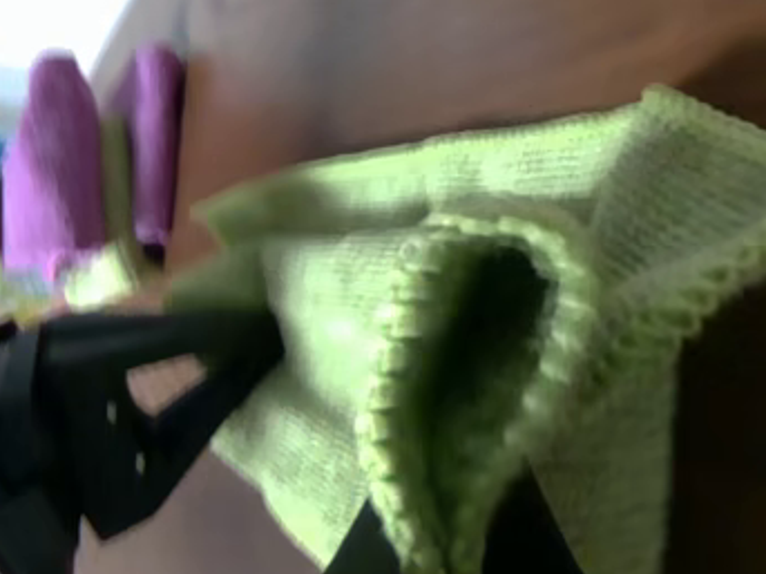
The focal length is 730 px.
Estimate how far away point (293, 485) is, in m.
0.212
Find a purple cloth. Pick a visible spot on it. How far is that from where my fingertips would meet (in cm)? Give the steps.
Where the fingertips would meet: pixel (449, 481), depth ≈ 9.5 cm
Purple cloth: pixel (52, 182), depth ≈ 42.8 cm
Ahead = object depth − fingertip depth = 42.8 − 9.5 = 33.3 cm
Right of the fingertips ≈ -23.6 cm
Down from the fingertips ≈ -5.5 cm
Distance = √(ahead² + right² + down²) = √(33.3² + (-23.6)² + (-5.5)²) = 41.2 cm
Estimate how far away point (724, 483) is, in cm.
11.7
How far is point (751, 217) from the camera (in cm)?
10.8
